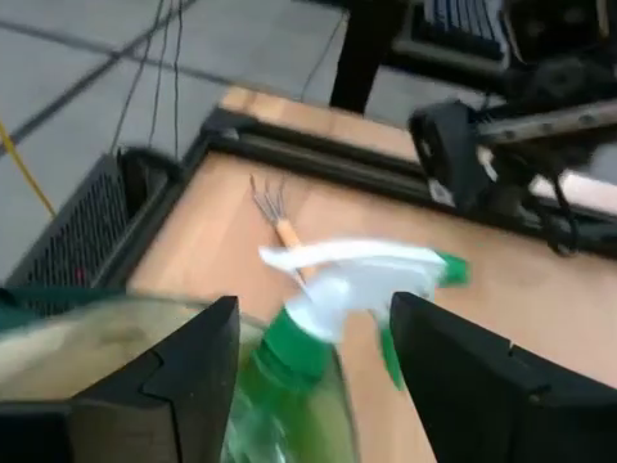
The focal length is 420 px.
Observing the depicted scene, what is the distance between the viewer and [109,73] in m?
2.139

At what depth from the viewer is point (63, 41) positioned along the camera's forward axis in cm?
228.6

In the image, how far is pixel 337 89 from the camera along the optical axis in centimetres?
82.4

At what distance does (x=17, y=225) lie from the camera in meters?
1.367

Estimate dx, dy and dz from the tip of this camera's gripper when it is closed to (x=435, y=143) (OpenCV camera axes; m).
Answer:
(0.082, -0.078, 0.173)

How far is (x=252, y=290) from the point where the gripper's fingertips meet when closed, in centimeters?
28.9

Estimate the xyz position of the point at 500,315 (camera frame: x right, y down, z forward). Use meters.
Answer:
(0.191, 0.084, 0.431)

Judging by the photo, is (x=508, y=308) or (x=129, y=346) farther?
(x=508, y=308)

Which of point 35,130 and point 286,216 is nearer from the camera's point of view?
point 286,216

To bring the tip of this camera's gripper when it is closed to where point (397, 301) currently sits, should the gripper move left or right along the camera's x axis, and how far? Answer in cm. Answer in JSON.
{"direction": "right", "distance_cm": 2.1}

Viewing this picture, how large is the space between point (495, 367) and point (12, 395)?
0.201 metres

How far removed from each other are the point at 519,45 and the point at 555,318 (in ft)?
0.982

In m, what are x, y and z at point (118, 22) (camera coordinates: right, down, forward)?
(-1.214, -1.338, 2.562)

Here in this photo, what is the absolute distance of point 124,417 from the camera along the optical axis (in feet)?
0.140

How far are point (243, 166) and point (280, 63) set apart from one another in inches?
88.24

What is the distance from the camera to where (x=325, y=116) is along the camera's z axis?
2.058 ft

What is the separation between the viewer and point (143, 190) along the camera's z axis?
18.22 inches

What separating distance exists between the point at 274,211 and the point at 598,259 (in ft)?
1.286

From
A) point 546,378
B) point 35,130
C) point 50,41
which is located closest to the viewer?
point 546,378

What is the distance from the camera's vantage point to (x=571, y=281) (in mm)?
487

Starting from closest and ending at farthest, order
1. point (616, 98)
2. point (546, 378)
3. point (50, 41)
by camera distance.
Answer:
point (546, 378)
point (616, 98)
point (50, 41)

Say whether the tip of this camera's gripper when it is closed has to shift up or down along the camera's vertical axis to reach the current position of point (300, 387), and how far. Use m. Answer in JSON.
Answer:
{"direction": "down", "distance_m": 0.051}

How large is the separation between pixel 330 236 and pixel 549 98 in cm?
24.8

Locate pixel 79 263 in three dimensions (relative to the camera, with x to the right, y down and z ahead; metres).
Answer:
(-0.394, 0.054, 0.680)

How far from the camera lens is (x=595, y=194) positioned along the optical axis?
1.971 ft

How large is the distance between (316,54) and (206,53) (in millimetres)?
714
